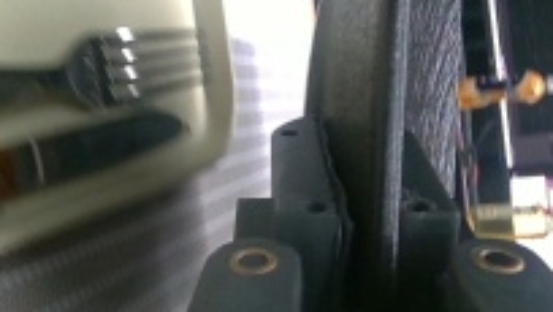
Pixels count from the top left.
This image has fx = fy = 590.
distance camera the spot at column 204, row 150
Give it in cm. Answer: Roughly 24.5 centimetres
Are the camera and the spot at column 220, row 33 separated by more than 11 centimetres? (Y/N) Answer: Y
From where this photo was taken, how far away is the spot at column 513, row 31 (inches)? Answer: Roughly 61.6 inches
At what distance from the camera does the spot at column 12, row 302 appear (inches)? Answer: Roughly 6.0 inches
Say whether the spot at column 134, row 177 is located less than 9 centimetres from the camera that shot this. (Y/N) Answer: N
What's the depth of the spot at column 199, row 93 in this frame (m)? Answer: Roughly 0.254 metres
